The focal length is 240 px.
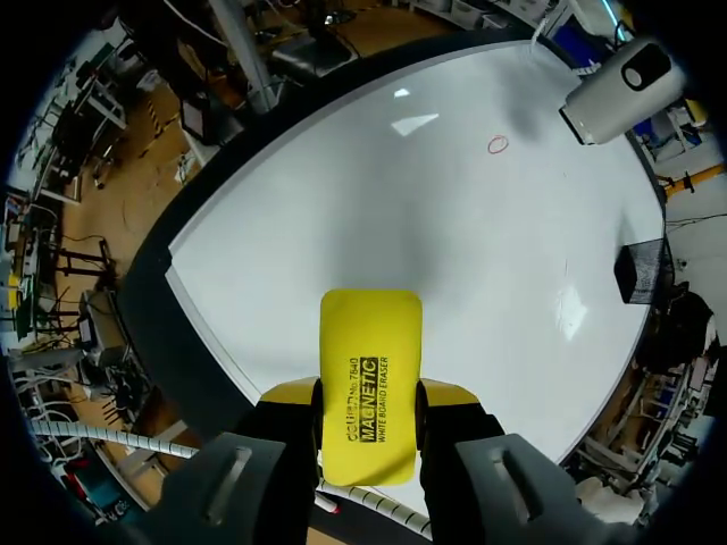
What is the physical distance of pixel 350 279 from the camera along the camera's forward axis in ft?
0.667

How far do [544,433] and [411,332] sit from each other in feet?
0.969

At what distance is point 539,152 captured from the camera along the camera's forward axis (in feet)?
0.712

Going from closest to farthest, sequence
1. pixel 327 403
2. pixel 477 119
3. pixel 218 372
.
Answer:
pixel 327 403 < pixel 218 372 < pixel 477 119

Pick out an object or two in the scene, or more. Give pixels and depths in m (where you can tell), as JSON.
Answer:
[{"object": "eraser", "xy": [369, 380], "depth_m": 0.094}, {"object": "black mesh holder", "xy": [633, 274]}]

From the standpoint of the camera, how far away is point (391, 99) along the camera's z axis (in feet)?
0.704

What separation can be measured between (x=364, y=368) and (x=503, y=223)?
20.2 cm

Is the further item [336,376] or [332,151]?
[332,151]

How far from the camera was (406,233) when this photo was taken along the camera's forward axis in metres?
0.207

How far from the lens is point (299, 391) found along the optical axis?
87 millimetres

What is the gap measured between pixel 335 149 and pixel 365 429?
0.750 feet

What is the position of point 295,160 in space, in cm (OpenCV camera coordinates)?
(-7.2, -11.5, 20.8)

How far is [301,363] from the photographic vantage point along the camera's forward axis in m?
0.199

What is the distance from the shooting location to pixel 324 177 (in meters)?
0.208

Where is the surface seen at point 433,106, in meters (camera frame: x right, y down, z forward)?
(0.073, -0.196, 0.215)

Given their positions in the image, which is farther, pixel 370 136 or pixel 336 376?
pixel 370 136

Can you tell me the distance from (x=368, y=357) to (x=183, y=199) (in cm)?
27.3

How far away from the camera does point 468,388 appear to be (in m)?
0.202
